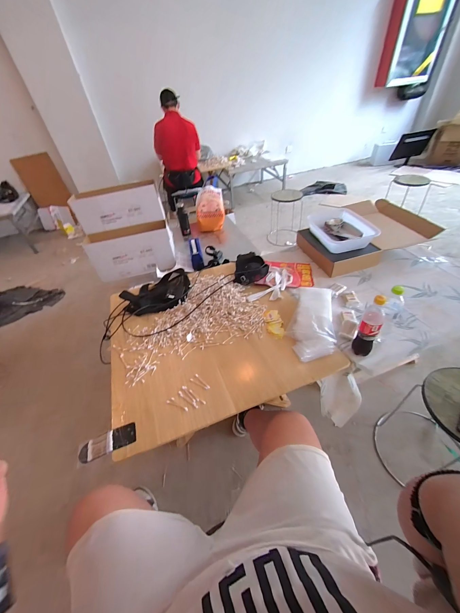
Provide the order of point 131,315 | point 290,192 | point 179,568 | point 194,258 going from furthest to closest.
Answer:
point 290,192
point 194,258
point 131,315
point 179,568

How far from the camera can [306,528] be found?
46.5 cm

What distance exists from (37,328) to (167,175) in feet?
5.401

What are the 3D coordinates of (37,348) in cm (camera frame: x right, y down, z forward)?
(-123.4, 27.1, 155.8)

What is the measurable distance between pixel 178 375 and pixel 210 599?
1.818 feet

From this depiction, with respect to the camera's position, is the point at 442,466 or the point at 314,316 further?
the point at 442,466

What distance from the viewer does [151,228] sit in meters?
1.276

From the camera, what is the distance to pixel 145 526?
1.586 ft

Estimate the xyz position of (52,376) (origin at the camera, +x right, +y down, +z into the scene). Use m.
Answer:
(-1.058, 0.416, 1.448)

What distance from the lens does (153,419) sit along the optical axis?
73.1cm

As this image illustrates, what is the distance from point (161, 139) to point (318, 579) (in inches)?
102.08

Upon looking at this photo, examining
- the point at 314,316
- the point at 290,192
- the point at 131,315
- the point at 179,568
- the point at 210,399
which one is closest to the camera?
the point at 179,568

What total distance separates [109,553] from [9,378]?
1515 mm

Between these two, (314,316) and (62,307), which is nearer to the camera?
(314,316)

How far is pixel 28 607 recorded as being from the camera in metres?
0.832

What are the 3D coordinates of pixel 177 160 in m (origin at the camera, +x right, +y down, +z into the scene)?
(-0.449, -1.255, 2.081)

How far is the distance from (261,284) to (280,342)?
0.330 meters

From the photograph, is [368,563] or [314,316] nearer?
[368,563]

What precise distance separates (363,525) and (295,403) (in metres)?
0.481

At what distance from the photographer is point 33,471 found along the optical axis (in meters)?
1.088

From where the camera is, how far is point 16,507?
3.222ft

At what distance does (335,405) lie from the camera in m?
0.911

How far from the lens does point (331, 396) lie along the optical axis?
0.934m
